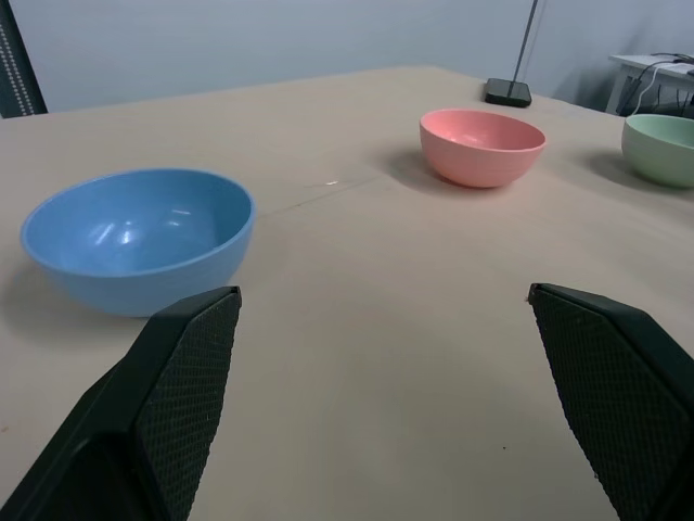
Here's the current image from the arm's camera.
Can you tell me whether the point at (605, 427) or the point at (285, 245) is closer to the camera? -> the point at (605, 427)
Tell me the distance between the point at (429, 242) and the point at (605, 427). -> 28.1 centimeters
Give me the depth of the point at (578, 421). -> 8.2 centimeters
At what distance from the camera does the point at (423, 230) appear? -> 36.5 centimeters
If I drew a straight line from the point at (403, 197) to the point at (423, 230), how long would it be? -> 6.4 centimeters
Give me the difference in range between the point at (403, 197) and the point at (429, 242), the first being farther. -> 6.7 centimeters
